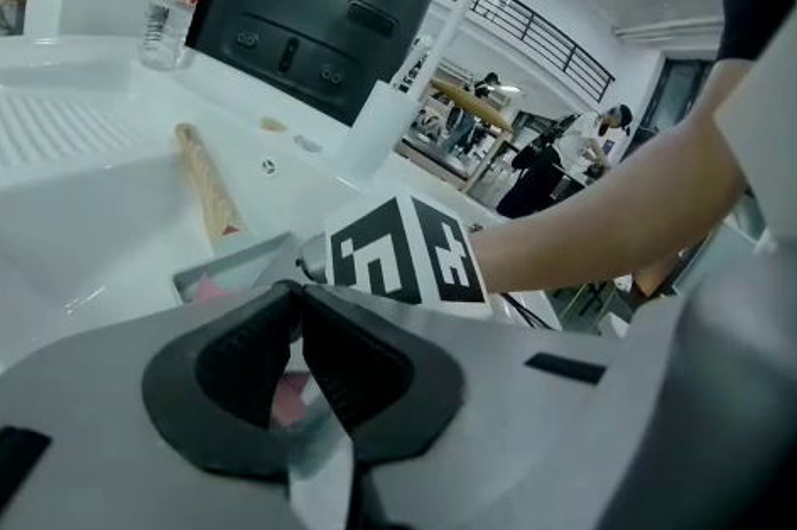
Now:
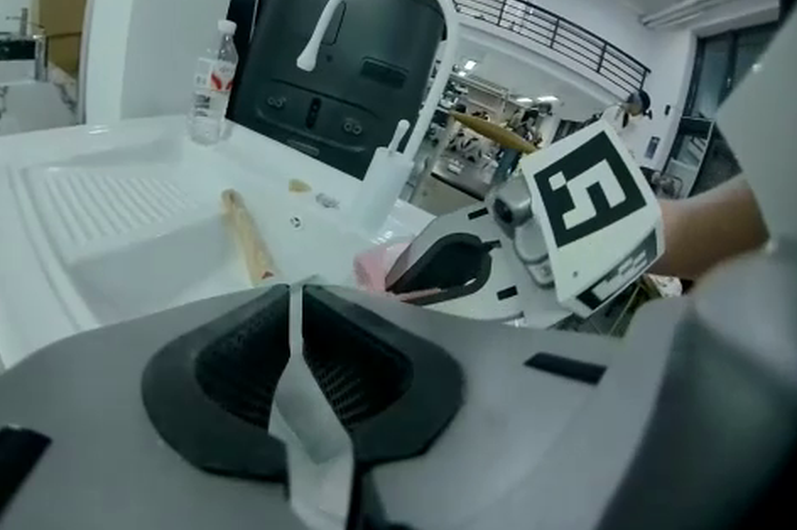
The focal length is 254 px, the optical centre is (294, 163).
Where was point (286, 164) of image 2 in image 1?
[258, 100]
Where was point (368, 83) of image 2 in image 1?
[354, 28]
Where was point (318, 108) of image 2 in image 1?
[294, 50]
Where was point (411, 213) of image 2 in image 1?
[405, 169]
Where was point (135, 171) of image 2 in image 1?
[67, 95]
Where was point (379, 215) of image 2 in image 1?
[370, 164]
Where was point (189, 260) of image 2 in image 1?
[129, 210]
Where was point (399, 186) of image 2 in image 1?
[396, 133]
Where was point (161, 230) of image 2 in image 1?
[88, 164]
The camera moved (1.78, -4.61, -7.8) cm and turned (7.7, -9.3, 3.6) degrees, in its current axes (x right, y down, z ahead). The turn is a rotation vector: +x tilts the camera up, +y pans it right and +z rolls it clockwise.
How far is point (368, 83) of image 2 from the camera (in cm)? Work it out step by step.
In image 1: (354, 28)
Lens distortion: too large to triangulate
Estimated depth ≈ 64.6 cm
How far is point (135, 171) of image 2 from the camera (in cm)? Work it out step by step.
In image 1: (67, 95)
Lens distortion: too large to triangulate
Estimated depth ≈ 39.1 cm
